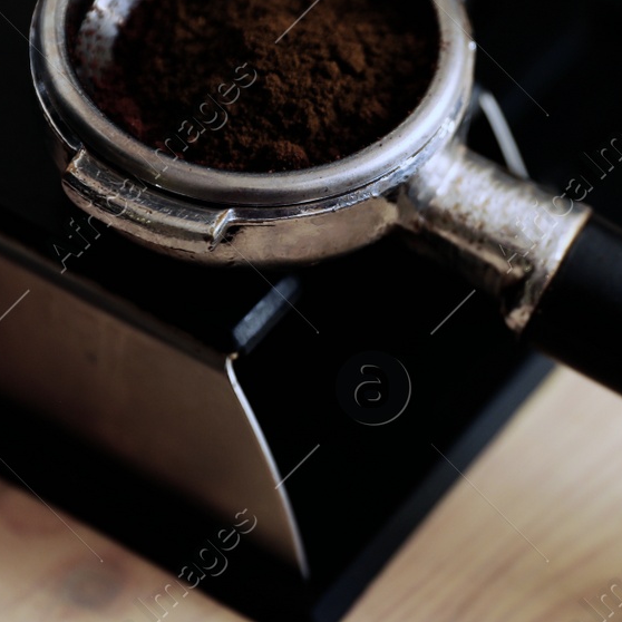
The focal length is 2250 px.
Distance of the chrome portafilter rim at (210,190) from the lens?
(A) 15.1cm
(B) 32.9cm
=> (B)
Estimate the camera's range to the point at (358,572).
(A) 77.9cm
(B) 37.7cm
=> (B)
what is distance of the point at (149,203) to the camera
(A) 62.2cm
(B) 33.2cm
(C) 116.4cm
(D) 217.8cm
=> (B)
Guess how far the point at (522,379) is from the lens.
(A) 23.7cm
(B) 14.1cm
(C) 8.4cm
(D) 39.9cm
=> (D)
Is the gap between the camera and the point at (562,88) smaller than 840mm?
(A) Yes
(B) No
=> (A)
